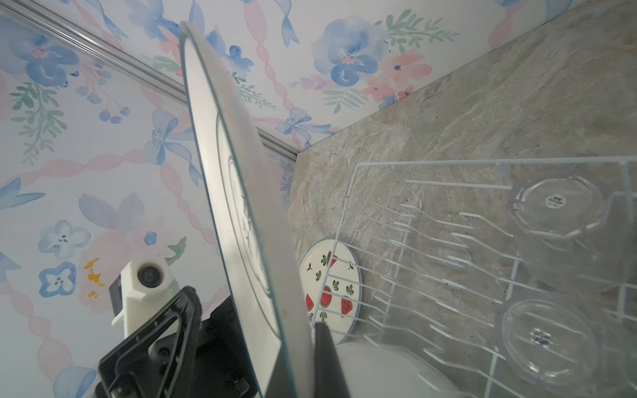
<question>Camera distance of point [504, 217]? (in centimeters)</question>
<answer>roughly 35.7 centimetres</answer>
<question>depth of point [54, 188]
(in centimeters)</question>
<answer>roughly 49.7 centimetres</answer>
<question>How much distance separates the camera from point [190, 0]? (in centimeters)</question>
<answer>roughly 46.2 centimetres</answer>
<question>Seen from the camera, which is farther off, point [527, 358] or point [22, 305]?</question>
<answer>point [22, 305]</answer>
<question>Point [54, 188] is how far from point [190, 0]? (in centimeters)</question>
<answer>roughly 44.4 centimetres</answer>
